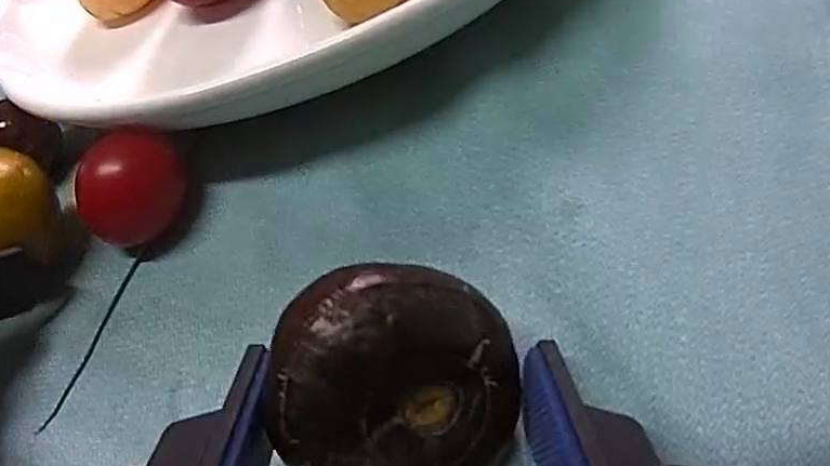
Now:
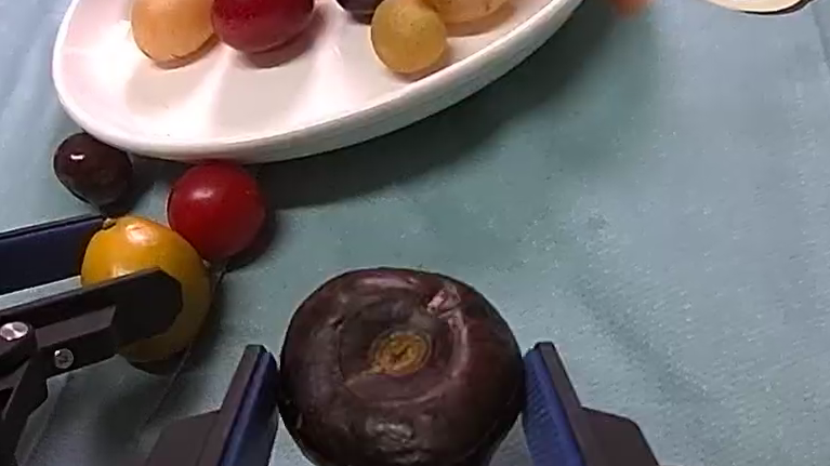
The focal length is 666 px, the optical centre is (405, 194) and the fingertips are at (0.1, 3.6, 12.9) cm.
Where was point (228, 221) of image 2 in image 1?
[140, 197]
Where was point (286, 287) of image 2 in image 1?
[201, 276]
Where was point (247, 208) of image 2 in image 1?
[164, 181]
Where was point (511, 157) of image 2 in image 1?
[474, 122]
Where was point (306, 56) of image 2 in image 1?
[254, 9]
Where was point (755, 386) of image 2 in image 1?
[766, 433]
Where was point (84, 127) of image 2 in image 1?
[8, 93]
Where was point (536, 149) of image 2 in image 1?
[505, 113]
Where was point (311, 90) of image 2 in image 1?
[252, 45]
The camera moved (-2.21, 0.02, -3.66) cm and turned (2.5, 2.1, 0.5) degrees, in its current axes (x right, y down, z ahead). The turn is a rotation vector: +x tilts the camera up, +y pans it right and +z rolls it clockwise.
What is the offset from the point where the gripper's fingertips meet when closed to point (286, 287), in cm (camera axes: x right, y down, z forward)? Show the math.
In image 1: (201, 276)
Lens distortion: small
With the camera's turn undone = (201, 276) rotated by (-2.5, -2.1, -0.5) degrees = (173, 309)
Disparity in x = 173 − 286 = -113 px
Pixels from centre = 173 − 405 = -232 px
Depth = (focal length × move right − pixels from centre × move ahead) / disparity = (666 × (-2.21) − (-232) × (-3.66)) / (-113) = (-1471.86 − 849.12) / (-113) = -2320.98 / (-113) = 20.5 cm
Right of the camera = (x − centre x) × depth / focal length = (286 − 405) × 20.5 / 666 = -3.7 cm
Down from the camera = (y − centre y) × depth / focal length = (287 − 194) × 20.5 / 666 = 2.9 cm
Offset = (right, down, depth) − fingertips = (-3.7, 2.9, 20.5) − (0.1, 3.6, 12.9) = (-3.8, -0.7, 7.6) cm
Between the fingers? no
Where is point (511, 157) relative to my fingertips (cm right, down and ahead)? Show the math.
In image 1: (474, 122)
Lens distortion: small
With the camera's turn undone = (474, 122) rotated by (-2.5, -2.1, -0.5) degrees = (449, 151)
Disparity in x = 449 − 511 = -62 px
Pixels from centre = 449 − 405 = 44 px
Depth = (focal length × move right − pixels from centre × move ahead) / disparity = (666 × (-2.21) − 44 × (-3.66)) / (-62) = (-1471.86 − (-161.04)) / (-62) = -1310.82 / (-62) = 21.1 cm
Right of the camera = (x − centre x) × depth / focal length = (511 − 405) × 21.1 / 666 = 3.4 cm
Down from the camera = (y − centre y) × depth / focal length = (157 − 194) × 21.1 / 666 = -1.2 cm
Offset = (right, down, depth) − fingertips = (3.4, -1.2, 21.1) − (0.1, 3.6, 12.9) = (3.3, -4.8, 8.2) cm
Between the fingers? no
